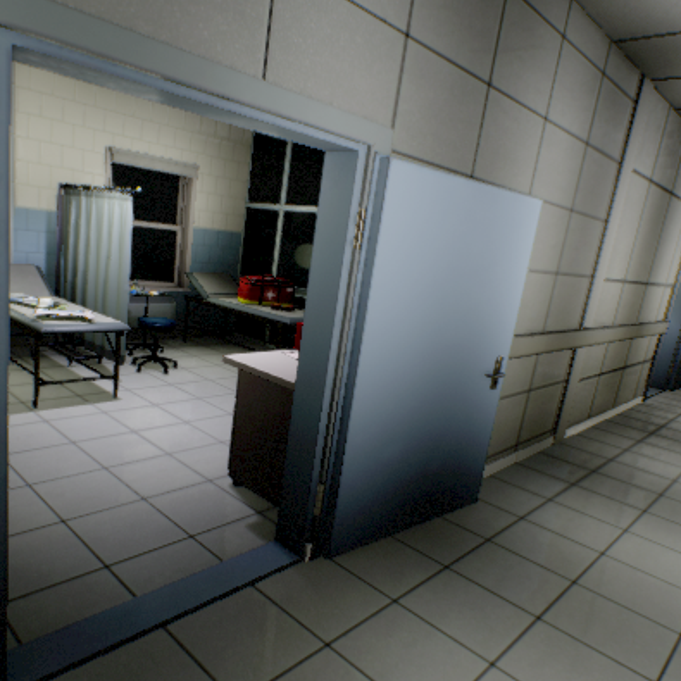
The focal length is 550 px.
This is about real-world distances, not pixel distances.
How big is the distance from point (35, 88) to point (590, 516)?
21.9 feet

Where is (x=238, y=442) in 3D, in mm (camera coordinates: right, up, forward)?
(-675, -670, 3514)

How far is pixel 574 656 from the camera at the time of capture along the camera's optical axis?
8.35ft

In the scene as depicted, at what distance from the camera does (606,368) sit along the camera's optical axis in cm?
644

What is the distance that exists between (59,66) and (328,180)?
4.30ft

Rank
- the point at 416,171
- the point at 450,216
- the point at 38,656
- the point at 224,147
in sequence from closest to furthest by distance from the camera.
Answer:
the point at 38,656, the point at 416,171, the point at 450,216, the point at 224,147

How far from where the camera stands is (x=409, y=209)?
8.88 feet

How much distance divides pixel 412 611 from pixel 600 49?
158 inches

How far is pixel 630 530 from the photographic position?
156 inches

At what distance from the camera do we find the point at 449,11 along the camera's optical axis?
2.80 meters

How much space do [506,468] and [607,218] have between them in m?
2.39

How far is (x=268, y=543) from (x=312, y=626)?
621 mm

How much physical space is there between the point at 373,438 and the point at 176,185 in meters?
5.91

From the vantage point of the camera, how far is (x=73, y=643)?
1.99 m

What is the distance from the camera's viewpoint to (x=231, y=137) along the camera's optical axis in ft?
26.0

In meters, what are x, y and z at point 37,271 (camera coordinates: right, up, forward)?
(-3.39, 0.76, 5.83)

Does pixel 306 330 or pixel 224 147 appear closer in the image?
pixel 306 330

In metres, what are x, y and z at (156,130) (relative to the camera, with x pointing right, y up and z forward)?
(-2.40, 2.69, 6.99)

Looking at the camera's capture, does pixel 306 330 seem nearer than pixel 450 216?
Yes

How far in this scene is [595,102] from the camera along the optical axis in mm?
4426

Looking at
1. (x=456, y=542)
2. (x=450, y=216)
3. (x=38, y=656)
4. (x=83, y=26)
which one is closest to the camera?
(x=83, y=26)

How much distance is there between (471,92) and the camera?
10.2 feet

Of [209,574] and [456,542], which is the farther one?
[456,542]
